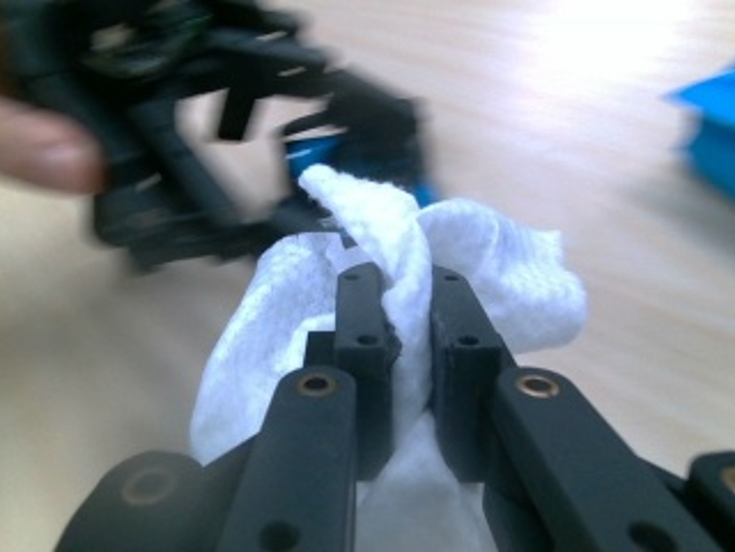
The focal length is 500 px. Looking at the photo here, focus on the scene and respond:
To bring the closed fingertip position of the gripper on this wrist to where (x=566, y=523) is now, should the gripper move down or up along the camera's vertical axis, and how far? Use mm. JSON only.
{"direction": "down", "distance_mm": 17}

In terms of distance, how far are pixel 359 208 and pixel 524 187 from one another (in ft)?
0.475

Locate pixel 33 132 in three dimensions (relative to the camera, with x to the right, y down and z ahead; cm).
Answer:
(-8.5, -3.7, 12.4)

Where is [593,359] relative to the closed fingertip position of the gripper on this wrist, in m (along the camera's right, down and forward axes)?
(0.067, 0.021, 0.051)

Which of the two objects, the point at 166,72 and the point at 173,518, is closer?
the point at 173,518

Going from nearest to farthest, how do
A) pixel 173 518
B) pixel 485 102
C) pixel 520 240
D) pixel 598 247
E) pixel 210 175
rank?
pixel 173 518, pixel 520 240, pixel 210 175, pixel 598 247, pixel 485 102

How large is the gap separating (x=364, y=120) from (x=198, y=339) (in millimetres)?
112

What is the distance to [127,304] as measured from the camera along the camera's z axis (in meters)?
0.224

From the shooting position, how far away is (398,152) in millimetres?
208

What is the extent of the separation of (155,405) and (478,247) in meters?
0.144

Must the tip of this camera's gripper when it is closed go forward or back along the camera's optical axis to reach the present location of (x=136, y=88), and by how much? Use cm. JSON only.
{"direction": "forward", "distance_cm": 3.2}

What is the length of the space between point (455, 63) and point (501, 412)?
283mm

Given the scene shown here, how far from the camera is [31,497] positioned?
0.170 m

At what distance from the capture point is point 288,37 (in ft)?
0.629

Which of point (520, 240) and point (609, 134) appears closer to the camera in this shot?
point (520, 240)

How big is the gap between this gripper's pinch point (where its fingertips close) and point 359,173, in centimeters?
10.8

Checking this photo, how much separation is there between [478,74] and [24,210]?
0.285 m

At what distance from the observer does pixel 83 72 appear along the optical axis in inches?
5.63

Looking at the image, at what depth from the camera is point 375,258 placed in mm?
94

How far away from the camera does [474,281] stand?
9.7 cm

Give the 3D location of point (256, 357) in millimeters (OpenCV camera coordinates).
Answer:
(-21, 16, 95)

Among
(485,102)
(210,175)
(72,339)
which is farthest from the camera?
(485,102)

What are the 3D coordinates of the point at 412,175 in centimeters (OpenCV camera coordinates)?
(1.8, -4.0, 20.0)

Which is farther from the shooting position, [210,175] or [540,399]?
[210,175]

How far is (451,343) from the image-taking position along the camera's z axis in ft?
0.234

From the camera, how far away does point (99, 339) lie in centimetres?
21.3

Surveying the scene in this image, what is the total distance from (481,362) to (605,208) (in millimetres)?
161
